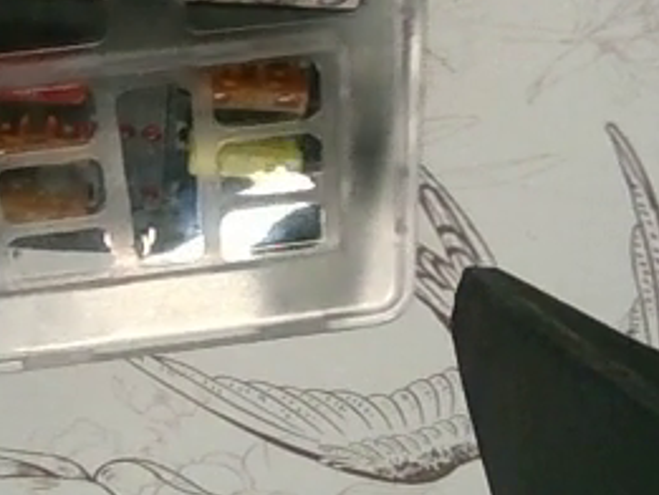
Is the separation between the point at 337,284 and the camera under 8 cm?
no

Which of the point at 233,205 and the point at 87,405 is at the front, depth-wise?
It's the point at 233,205.

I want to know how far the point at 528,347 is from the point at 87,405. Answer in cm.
Roughly 14.6 cm in a straight line.

